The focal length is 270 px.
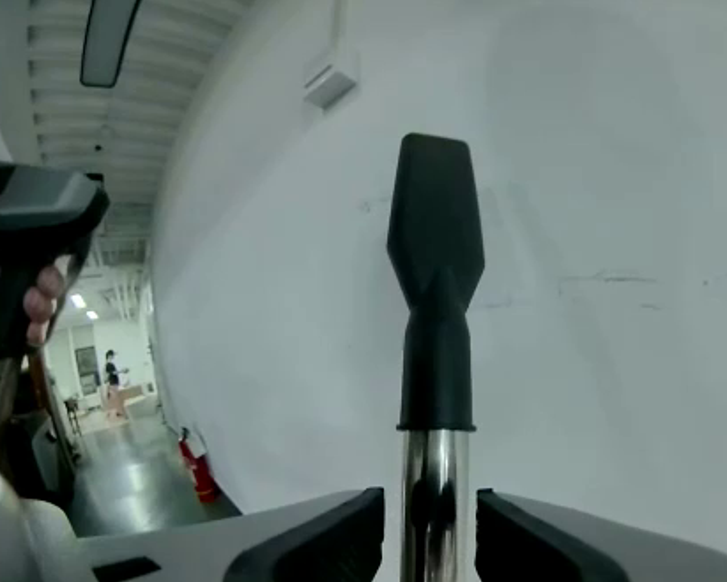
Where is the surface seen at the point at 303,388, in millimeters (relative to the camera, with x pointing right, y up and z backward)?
(-122, -183, -498)

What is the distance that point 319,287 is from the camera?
0.456 metres

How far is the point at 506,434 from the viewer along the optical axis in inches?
8.93

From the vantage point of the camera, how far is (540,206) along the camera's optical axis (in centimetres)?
22.0

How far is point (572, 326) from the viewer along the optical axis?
19.3 centimetres

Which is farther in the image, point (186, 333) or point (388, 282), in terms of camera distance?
point (186, 333)

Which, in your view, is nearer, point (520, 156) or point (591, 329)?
point (591, 329)

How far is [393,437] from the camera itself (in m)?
0.341

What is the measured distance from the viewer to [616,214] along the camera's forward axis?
0.170m

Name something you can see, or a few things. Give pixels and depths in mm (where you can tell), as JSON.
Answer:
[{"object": "chrome vacuum wand", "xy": [427, 519], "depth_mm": 72}, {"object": "nozzle", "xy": [436, 236]}]

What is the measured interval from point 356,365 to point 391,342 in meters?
0.081

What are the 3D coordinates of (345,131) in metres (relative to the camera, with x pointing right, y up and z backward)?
(-0.035, 0.254, -0.420)

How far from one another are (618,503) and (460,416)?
0.264m

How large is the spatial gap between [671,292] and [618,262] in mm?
54

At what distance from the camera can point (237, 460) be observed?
857 millimetres

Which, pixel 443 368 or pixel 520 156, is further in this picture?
pixel 520 156

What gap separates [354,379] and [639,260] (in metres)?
0.384

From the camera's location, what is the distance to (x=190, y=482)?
1142mm
